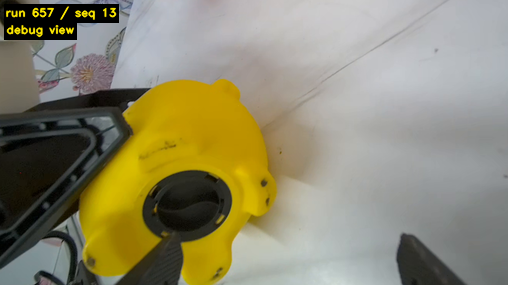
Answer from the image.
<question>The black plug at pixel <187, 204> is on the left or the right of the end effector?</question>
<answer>left</answer>
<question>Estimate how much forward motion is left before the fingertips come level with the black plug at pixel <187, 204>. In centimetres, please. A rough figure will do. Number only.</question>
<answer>4</answer>
